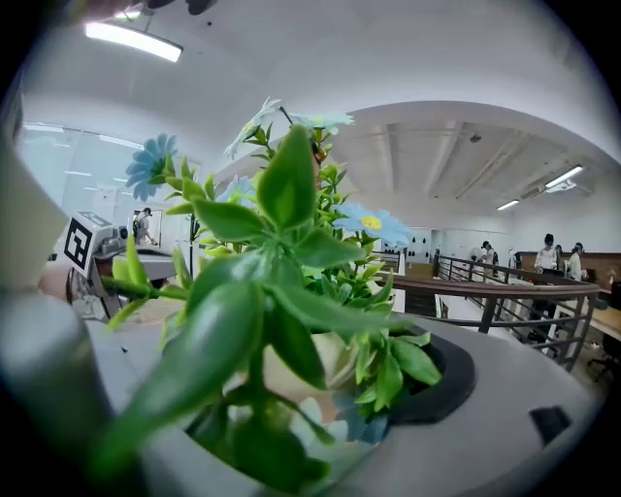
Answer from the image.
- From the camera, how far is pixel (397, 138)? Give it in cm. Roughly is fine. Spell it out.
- Two hundred sixty-six centimetres
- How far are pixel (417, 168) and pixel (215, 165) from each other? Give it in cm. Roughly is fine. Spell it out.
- Five hundred seventeen centimetres
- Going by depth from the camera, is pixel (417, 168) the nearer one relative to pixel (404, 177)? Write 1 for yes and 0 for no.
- 1
